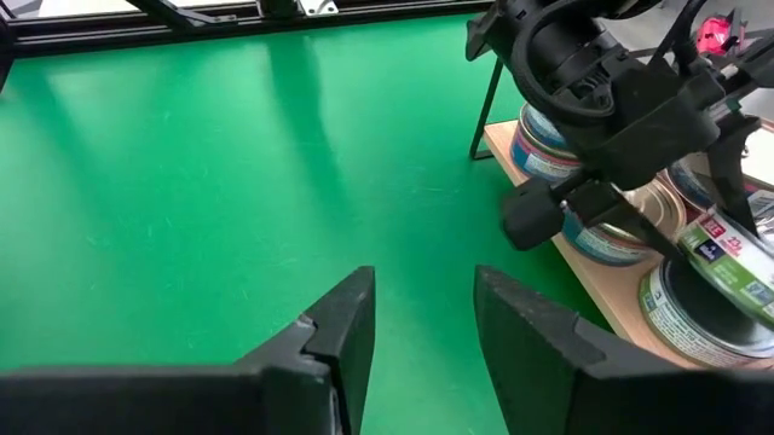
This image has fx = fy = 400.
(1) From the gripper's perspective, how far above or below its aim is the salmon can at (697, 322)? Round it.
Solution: Around 10 cm down, I think.
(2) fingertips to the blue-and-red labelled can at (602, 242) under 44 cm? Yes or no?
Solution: Yes
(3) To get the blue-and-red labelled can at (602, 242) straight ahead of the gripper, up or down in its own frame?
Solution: It's down.
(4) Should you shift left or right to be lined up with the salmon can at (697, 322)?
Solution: Right, no doubt.
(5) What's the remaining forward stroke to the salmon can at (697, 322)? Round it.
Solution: That'd be 13 cm.
